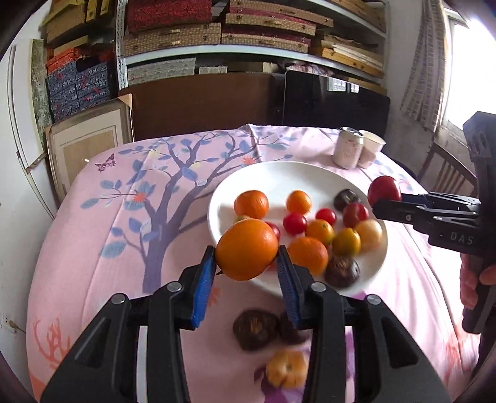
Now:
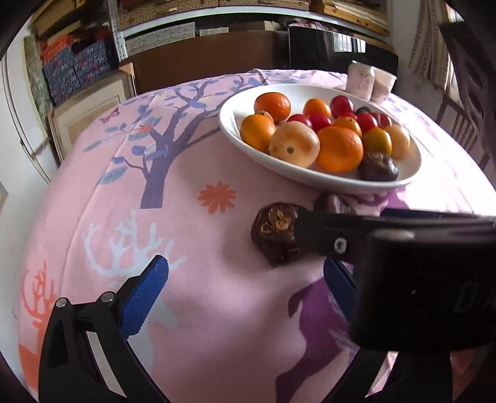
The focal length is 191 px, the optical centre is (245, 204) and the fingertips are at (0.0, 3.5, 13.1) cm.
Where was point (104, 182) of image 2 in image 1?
[106, 255]
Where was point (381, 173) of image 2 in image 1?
[343, 279]
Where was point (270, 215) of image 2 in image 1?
[246, 320]
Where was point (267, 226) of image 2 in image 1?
[243, 327]
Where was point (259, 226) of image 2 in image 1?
[237, 329]
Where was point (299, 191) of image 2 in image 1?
[270, 300]
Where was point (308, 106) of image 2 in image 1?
[289, 201]
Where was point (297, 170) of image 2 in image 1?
[267, 290]
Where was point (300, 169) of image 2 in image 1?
[269, 289]
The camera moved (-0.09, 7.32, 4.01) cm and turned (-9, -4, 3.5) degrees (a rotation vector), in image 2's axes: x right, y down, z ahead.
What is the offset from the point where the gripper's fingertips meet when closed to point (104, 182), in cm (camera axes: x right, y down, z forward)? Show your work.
In image 1: (106, 255)
Lens distortion: too large to triangulate
Depth by eye ~ 18.2 cm
Right of the camera ~ -16.8 cm
Down from the camera ~ -2.6 cm
From the fingertips = (right, down, depth) - fingertips = (-16.8, -2.6, 18.2) - (0.0, 3.5, 13.1) = (-16.8, -6.1, 5.1) cm
Between the fingers? no
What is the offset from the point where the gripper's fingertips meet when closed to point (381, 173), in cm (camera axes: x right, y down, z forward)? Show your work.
In image 1: (343, 279)
Lens distortion: too large to triangulate
Depth by eye ~ 13.1 cm
Right of the camera ~ 11.6 cm
Down from the camera ~ -2.7 cm
From the fingertips = (right, down, depth) - fingertips = (11.6, -2.7, 13.1) - (0.0, 3.5, 13.1) = (11.6, -6.2, 0.0) cm
Between the fingers? no
